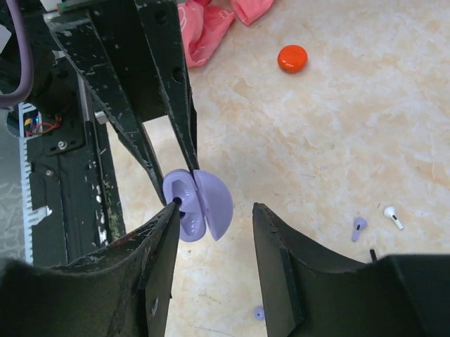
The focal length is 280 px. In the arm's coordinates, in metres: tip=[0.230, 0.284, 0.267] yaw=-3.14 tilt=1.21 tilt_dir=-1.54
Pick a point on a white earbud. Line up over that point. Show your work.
White earbud: at (389, 210)
Going straight down, the gripper lands at: (221, 216)
Gap right in the picture ≈ 0.211 m
Gap up in the picture ≈ 0.042 m
Picture right, in the arm's axes = (cos(yaw), sin(yaw)) = (cos(-3.14), sin(-3.14)) = (-1.000, -0.002)
Picture up, in the arm's axes = (-sin(yaw), cos(yaw)) = (0.002, -1.000)
Move = gap right · picture right + gap up · picture up = 0.211 · (-1.000, -0.002) + 0.042 · (0.002, -1.000) = (-0.211, -0.042) m
Goal = tip + move = (0.230, 0.284) + (-0.211, -0.042) = (0.019, 0.242) m
Distance to move = √((-0.211)² + (-0.042)²) = 0.215 m
Lined up before the move (within 0.02 m)? 0.215 ≥ 0.02, so no
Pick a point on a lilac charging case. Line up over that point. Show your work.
Lilac charging case: at (205, 201)
Going straight down, the gripper lands at: (221, 216)
Gap right in the picture ≈ -0.009 m
Gap up in the picture ≈ 0.007 m
Picture right, in the arm's axes = (cos(yaw), sin(yaw)) = (cos(-3.14), sin(-3.14)) = (-1.000, -0.002)
Picture up, in the arm's axes = (-sin(yaw), cos(yaw)) = (0.002, -1.000)
Move = gap right · picture right + gap up · picture up = -0.009 · (-1.000, -0.002) + 0.007 · (0.002, -1.000) = (0.009, -0.007) m
Goal = tip + move = (0.230, 0.284) + (0.009, -0.007) = (0.239, 0.277) m
Distance to move = √(0.009² + (-0.007)²) = 0.011 m
Lined up before the move (within 0.02 m)? 0.011 < 0.02, so yes
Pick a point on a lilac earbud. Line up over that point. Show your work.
Lilac earbud: at (360, 224)
Going straight down, the gripper lands at: (221, 216)
Gap right in the picture ≈ 0.170 m
Gap up in the picture ≈ 0.024 m, ignoring height (the point only appears below the landing spot because of the viewpoint)
Picture right, in the arm's axes = (cos(yaw), sin(yaw)) = (cos(-3.14), sin(-3.14)) = (-1.000, -0.002)
Picture up, in the arm's axes = (-sin(yaw), cos(yaw)) = (0.002, -1.000)
Move = gap right · picture right + gap up · picture up = 0.170 · (-1.000, -0.002) + 0.024 · (0.002, -1.000) = (-0.170, -0.024) m
Goal = tip + move = (0.230, 0.284) + (-0.170, -0.024) = (0.060, 0.260) m
Distance to move = √((-0.170)² + (-0.024)²) = 0.172 m
Lined up before the move (within 0.02 m)? 0.172 ≥ 0.02, so no
